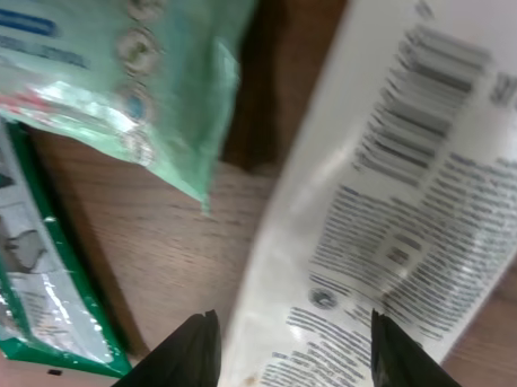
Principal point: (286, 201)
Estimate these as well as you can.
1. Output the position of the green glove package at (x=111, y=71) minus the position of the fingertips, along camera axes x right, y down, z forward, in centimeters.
(-5.2, -7.4, 1.4)
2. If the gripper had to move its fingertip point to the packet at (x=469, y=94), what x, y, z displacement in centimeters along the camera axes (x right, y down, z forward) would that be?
(2.9, -5.2, -3.8)
